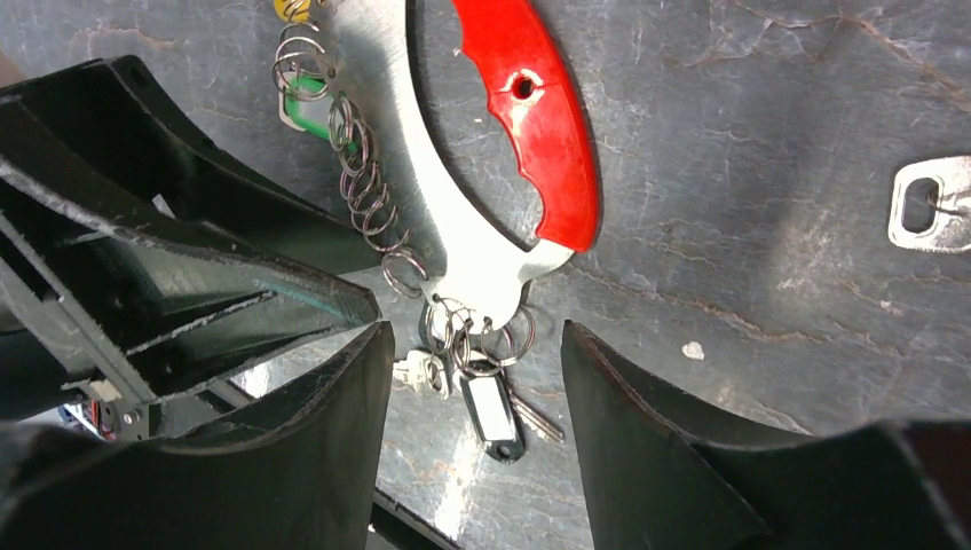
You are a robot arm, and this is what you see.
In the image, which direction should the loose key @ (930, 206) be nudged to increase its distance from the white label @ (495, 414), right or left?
Right
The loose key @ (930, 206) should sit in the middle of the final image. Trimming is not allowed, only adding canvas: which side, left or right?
Right
